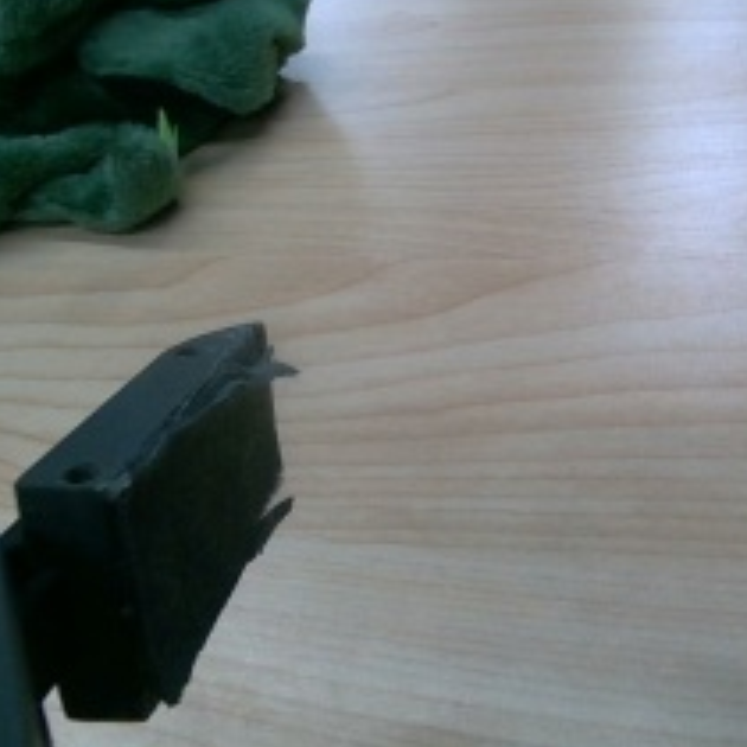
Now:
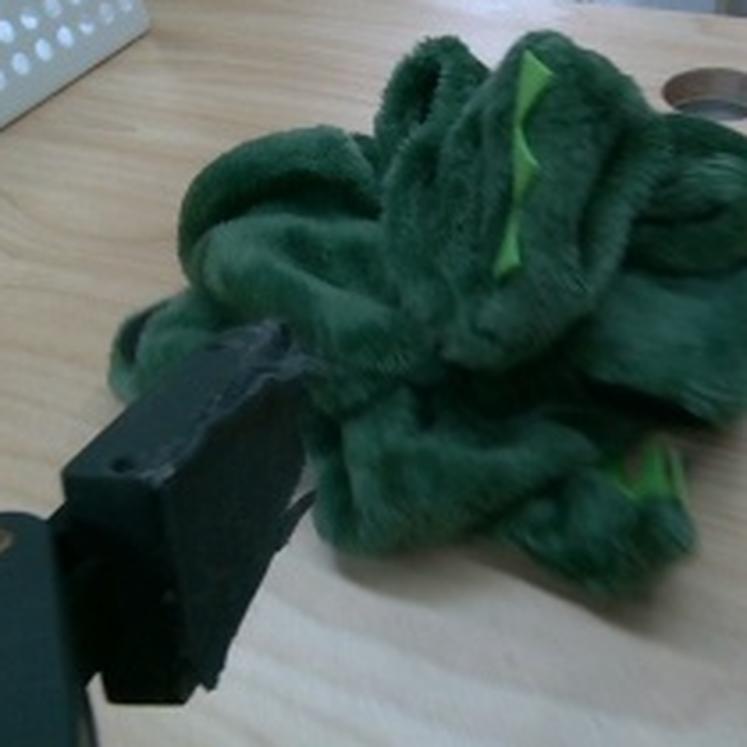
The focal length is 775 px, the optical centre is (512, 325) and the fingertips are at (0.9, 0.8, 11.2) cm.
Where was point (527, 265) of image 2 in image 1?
out of view
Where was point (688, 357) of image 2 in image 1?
[175, 50]
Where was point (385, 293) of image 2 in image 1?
out of view
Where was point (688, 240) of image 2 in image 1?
out of view
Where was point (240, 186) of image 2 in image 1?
out of view
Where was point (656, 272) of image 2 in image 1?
[162, 7]
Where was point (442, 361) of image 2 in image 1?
out of view
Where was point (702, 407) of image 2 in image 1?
[190, 83]
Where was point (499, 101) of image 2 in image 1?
out of view
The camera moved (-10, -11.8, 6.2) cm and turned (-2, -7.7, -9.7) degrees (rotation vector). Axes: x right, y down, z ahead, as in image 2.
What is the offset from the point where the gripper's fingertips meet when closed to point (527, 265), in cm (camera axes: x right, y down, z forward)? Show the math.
Match in image 1: out of view, so can't triangulate
Estimated depth ≈ 17.2 cm
Right of the camera = (x - centre x) * depth / focal length = (527 - 512) * 17.2 / 775 = 0.3 cm
Down from the camera = (y - centre y) * depth / focal length = (265 - 325) * 17.2 / 775 = -1.3 cm
From the fingertips = (right, down, depth) - fingertips = (0.3, -1.3, 17.2) - (0.9, 0.8, 11.2) = (-0.6, -2.1, 6.0) cm
If I closed now, would that point be between the fingertips? no
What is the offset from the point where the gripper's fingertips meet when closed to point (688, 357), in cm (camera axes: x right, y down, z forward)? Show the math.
Match in image 1: (175, 50)
Lens distortion: small
Without the rotation = (175, 50) rotated by (2, 7.7, 9.7) degrees = (339, -11)
Parallax in y = -11 - 357 = -368 px
Pixels from centre = -11 - 325 = -336 px
Depth = (focal length * move down - pixels from centre * move ahead) / parallax = (775 * (-11.8) - (-336) * 6.2) / (-368) = (-9145 - (-2083.2)) / (-368) = -7061.8 / (-368) = 19.2 cm
Right of the camera = (x - centre x) * depth / focal length = (688 - 512) * 19.2 / 775 = 4.4 cm
Down from the camera = (y - centre y) * depth / focal length = (357 - 325) * 19.2 / 775 = 0.8 cm
From the fingertips = (right, down, depth) - fingertips = (4.4, 0.8, 19.2) - (0.9, 0.8, 11.2) = (3.5, 0.0, 8.0) cm
If I closed now, would that point be between the fingertips? no
